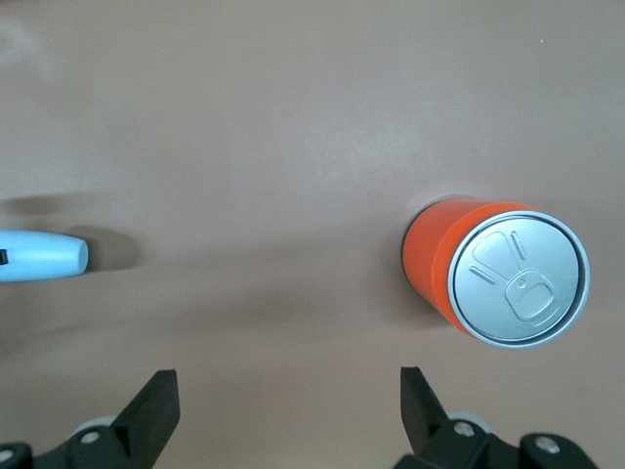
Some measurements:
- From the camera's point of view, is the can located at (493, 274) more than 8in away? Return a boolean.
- true
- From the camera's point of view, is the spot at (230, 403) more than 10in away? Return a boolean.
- true
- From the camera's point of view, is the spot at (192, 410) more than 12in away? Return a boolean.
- true
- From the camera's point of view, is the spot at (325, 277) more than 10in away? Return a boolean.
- true
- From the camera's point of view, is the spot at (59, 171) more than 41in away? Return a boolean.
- false
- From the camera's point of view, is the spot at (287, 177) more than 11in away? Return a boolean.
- true
